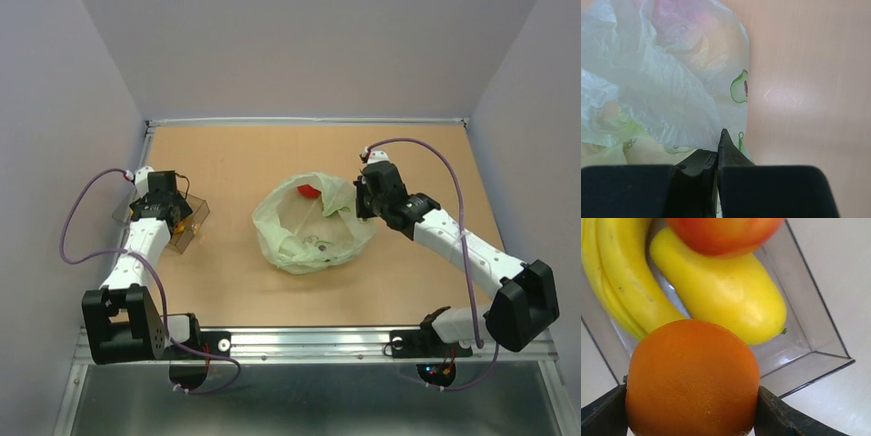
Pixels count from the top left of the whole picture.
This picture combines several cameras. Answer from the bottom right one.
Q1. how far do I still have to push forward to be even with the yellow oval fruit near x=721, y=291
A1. 7.3 cm

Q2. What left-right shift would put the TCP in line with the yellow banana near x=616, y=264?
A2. left 5.0 cm

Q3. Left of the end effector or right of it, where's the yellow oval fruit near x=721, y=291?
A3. right

